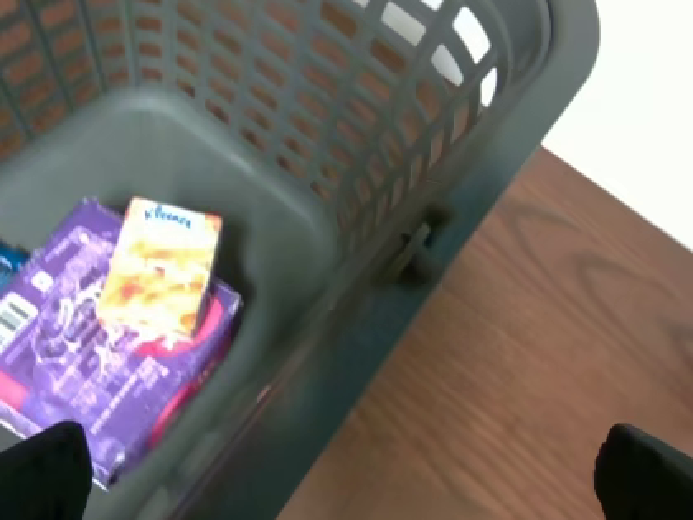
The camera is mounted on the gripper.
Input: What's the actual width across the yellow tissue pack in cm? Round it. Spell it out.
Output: six centimetres
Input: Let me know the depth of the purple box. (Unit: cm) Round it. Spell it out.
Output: twenty-nine centimetres
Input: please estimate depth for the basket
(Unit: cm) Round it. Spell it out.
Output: twenty centimetres
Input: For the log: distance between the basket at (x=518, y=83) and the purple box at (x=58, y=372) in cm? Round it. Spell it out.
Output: twenty-seven centimetres
